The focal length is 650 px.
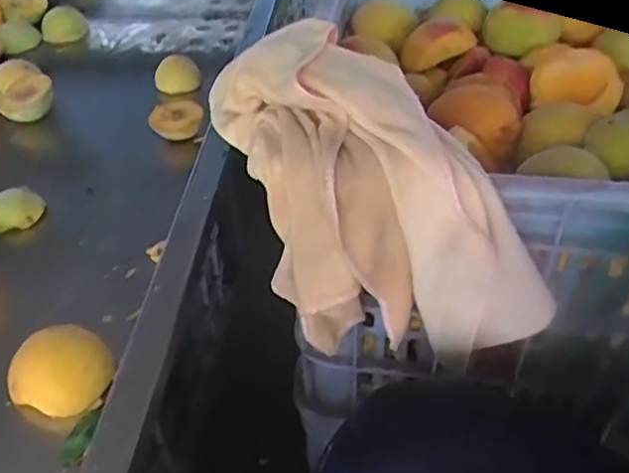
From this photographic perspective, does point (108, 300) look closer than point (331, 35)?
No

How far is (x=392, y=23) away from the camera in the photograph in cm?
65.8

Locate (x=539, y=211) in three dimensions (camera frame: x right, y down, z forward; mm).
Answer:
(134, -15, 389)

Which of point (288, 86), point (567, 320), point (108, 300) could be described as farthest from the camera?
point (108, 300)

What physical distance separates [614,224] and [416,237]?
11.9 cm

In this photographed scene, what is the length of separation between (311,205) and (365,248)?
0.136 ft

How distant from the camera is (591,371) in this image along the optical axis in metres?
0.490

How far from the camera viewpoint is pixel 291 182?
389mm

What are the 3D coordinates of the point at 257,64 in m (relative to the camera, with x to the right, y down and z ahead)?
(-0.039, -0.116, 0.439)

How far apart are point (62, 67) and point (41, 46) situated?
38 mm

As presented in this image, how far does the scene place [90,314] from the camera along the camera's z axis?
524 mm

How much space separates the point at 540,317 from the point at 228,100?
25.0 centimetres

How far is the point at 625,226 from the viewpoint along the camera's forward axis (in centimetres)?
38.3

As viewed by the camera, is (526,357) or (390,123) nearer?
(390,123)

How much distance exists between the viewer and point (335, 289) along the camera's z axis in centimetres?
40.9

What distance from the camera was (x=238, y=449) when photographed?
0.889m

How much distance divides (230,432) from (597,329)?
1.937 feet

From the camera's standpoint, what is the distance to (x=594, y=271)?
419 mm

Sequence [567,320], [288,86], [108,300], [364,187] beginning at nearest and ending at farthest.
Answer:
1. [364,187]
2. [288,86]
3. [567,320]
4. [108,300]

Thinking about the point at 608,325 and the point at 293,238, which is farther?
the point at 608,325

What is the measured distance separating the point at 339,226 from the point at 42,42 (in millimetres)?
691

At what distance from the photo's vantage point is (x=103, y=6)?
95.5cm

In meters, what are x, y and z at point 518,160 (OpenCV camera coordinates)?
(0.147, -0.055, 0.471)
